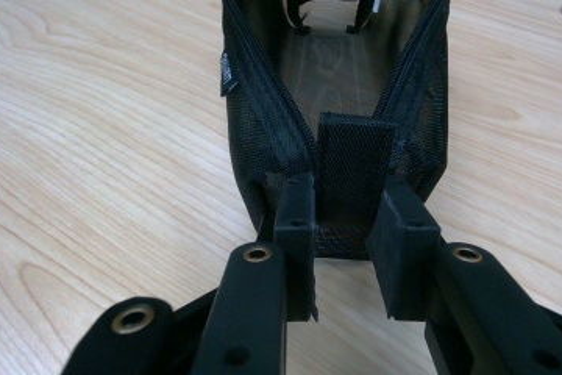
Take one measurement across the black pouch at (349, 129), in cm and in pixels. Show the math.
Actual span: about 6.7 cm
Edges: (230, 129), (447, 129)
Apparent span = 447 - 230 = 217 px
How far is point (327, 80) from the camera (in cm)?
22.4
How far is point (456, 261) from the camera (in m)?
0.069
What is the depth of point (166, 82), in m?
0.227
